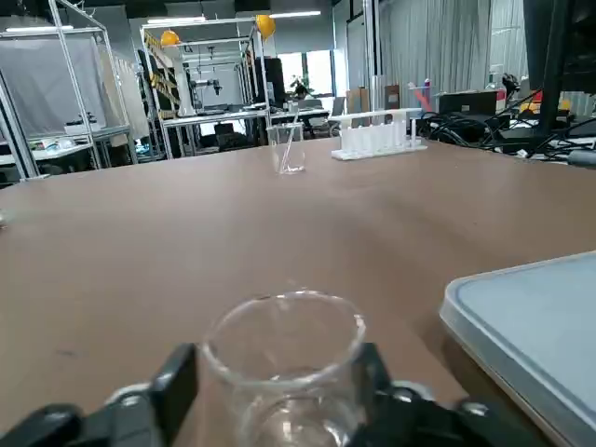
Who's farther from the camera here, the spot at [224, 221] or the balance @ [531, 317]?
The spot at [224, 221]
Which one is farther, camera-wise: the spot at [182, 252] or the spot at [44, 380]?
The spot at [182, 252]
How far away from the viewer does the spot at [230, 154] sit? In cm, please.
~117.1 cm
